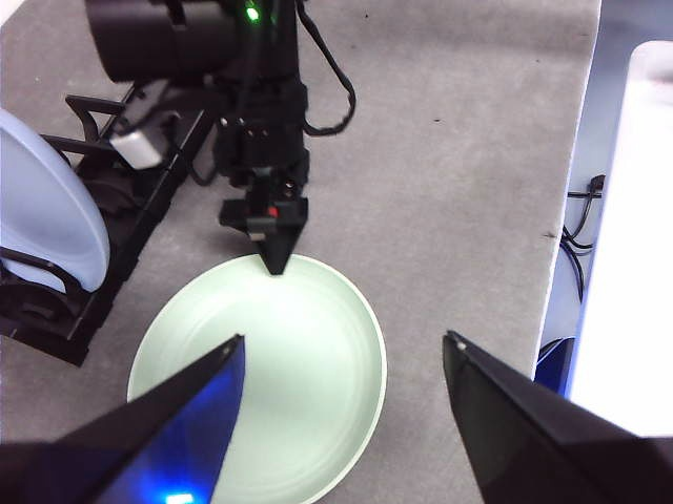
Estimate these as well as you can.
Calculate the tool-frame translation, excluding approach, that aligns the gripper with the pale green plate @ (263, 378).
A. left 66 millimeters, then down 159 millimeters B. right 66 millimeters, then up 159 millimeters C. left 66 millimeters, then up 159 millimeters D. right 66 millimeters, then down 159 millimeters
A
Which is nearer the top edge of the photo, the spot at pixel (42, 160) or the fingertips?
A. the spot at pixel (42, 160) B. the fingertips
A
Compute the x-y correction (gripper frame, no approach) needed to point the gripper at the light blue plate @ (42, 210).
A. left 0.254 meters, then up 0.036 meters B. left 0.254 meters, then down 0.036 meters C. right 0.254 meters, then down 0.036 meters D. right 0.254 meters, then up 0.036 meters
B
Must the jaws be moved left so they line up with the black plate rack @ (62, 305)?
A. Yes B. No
A
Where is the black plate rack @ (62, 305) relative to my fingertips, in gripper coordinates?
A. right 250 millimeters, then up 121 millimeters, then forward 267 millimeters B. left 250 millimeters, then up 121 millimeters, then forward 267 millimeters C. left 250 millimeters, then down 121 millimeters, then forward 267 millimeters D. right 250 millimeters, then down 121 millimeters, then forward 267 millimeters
C
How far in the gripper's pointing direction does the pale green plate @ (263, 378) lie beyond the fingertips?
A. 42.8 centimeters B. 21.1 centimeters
B
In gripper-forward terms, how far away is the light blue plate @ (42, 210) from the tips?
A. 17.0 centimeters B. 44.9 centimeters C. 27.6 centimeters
C
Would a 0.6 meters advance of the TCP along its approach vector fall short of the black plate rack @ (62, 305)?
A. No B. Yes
A
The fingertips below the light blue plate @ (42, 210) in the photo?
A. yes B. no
A
